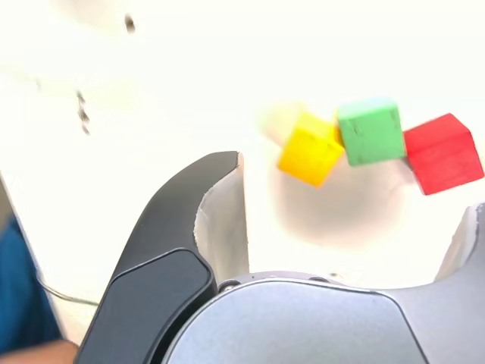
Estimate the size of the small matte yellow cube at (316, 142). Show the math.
Actual size ≈ 5.4 cm
Endpoints: (299, 179), (327, 122)
Size in pixels = sqrt((327 - 299)^2 + (179 - 122)^2) = 64 px
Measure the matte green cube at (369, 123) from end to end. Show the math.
Actual size ≈ 4.7 cm
Endpoints: (365, 100), (377, 161)
Size in pixels = sqrt((377 - 365)^2 + (161 - 100)^2) = 62 px
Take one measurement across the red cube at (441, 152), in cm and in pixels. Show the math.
Actual size ≈ 5.3 cm
Endpoints: (431, 120), (453, 187)
Size in pixels = sqrt((453 - 431)^2 + (187 - 120)^2) = 71 px
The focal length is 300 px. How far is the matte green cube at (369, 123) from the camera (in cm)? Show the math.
Distance from the camera = focal length * actual size / size in pixels = 300 * 4.7 / 62 = 22.7 cm
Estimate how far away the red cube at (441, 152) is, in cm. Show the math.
Distance from the camera = focal length * actual size / size in pixels = 300 * 5.3 / 71 = 22.4 cm
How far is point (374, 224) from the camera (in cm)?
29.5
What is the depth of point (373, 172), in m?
0.268
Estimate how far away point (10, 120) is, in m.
0.351
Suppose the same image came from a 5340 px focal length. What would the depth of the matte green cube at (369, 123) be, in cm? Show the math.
Distance from the camera = focal length * actual size / size in pixels = 5340 * 4.7 / 62 = 404.8 cm
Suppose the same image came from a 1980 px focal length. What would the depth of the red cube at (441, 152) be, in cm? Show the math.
Distance from the camera = focal length * actual size / size in pixels = 1980 * 5.3 / 71 = 147.8 cm
